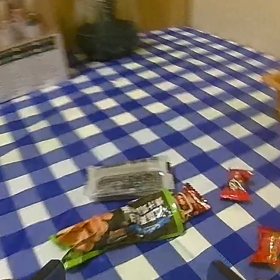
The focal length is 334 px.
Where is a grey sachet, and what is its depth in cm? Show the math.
Location: (127, 182)
Opposite edges: (85, 186), (172, 173)
Apparent size = √((172 - 85)² + (186 - 173)²) = 88 px
Actual size ≈ 8.8 cm
Depth = focal length × actual size / apparent size = 334 × 8.8 / 88 = 33.4 cm
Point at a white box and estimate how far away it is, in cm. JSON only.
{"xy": [24, 37], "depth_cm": 47.9}
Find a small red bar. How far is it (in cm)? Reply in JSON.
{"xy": [192, 201], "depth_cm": 31.0}
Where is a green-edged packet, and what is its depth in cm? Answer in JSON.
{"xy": [122, 228], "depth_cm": 27.6}
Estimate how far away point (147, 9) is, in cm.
72.6
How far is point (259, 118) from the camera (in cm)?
44.3
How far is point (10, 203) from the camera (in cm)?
33.4
